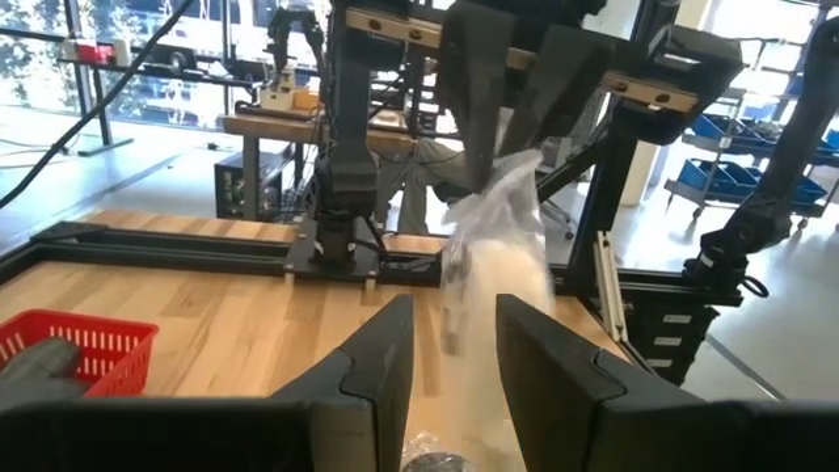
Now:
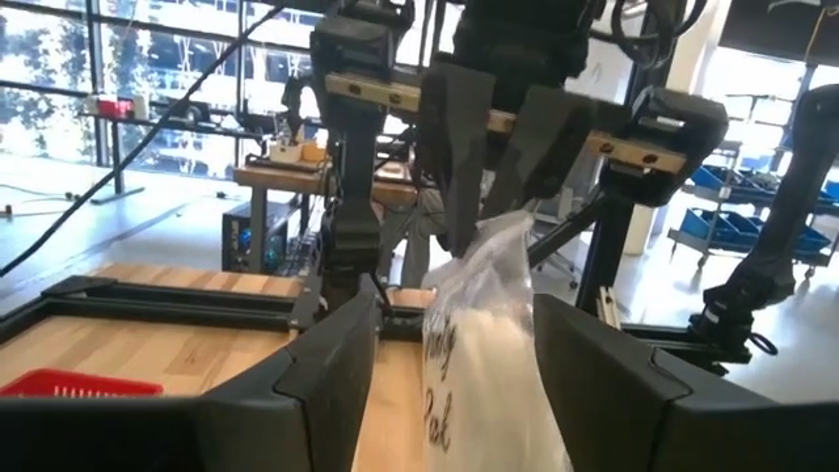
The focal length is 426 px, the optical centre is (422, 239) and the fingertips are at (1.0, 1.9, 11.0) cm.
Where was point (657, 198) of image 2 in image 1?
[666, 136]
